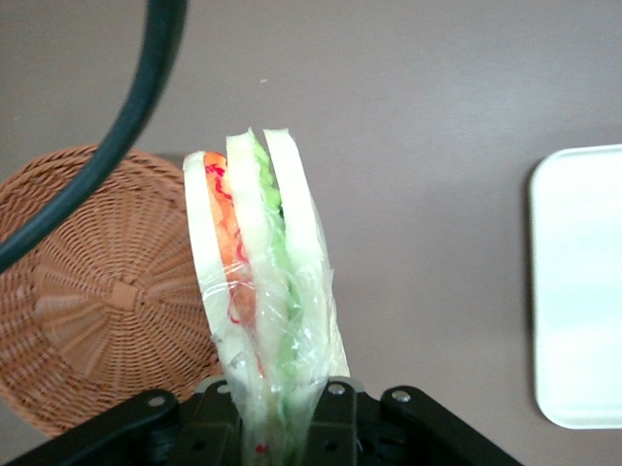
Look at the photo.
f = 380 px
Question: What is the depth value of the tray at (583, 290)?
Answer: 35.2 centimetres.

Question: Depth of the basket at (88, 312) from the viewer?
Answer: 38.9 centimetres.

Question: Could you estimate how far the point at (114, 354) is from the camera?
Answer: 39.0 centimetres.

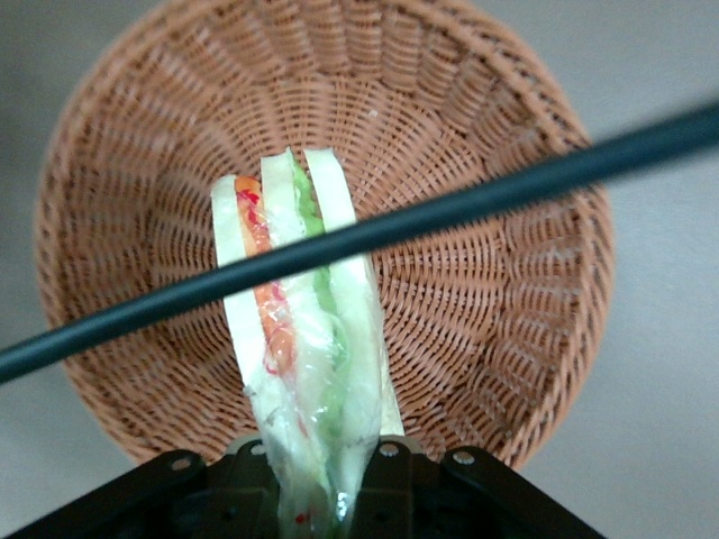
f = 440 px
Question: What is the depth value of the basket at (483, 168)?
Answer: 24.0 centimetres.

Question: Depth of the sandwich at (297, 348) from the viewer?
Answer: 11.5 centimetres.

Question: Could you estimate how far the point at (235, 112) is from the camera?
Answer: 24.5 centimetres.

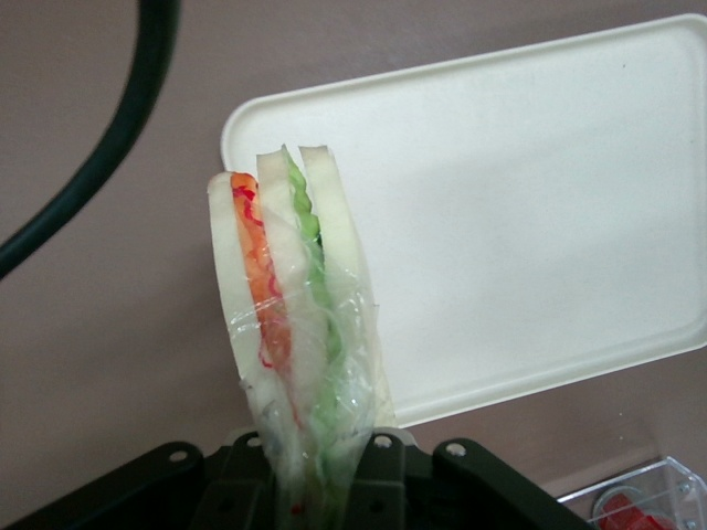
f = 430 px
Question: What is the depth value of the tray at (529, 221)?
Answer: 33.5 centimetres.

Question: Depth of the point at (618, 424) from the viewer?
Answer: 38.3 centimetres.

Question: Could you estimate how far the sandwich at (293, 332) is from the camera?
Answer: 11.9 centimetres.

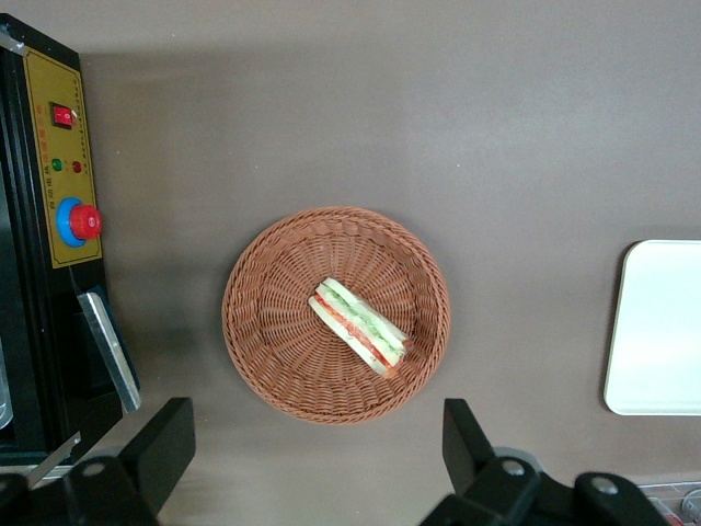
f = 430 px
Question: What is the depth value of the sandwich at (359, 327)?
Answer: 51.1 centimetres.

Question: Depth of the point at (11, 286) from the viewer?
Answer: 42.9 centimetres.

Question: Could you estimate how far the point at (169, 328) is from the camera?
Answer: 60.1 centimetres.

